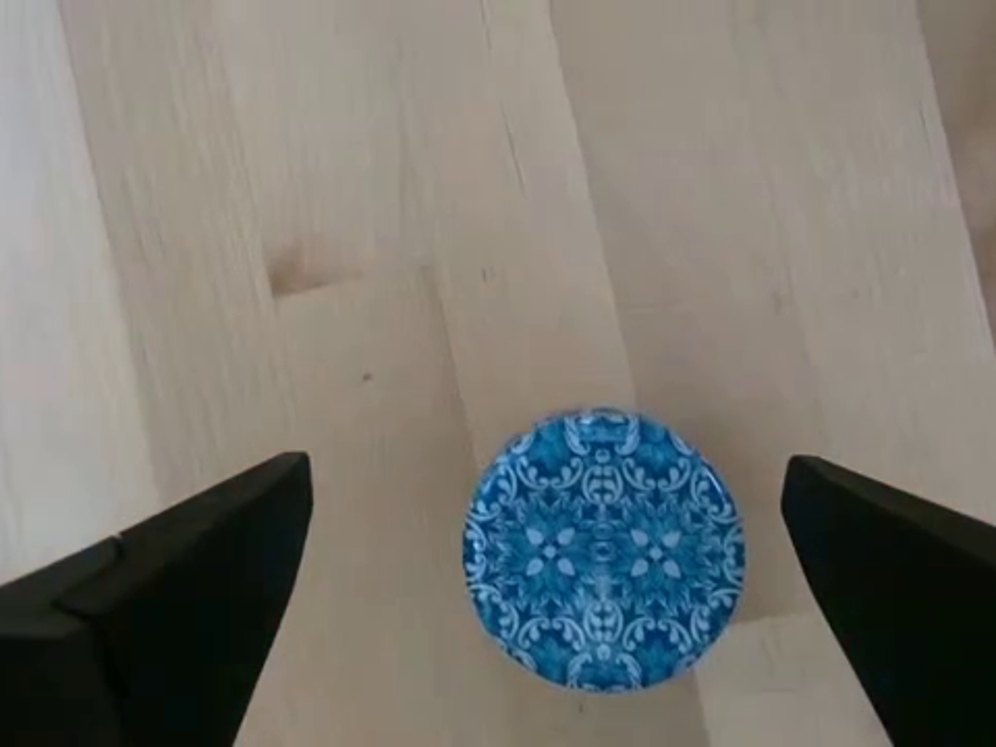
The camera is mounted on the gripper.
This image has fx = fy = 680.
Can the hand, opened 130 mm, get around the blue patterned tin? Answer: yes
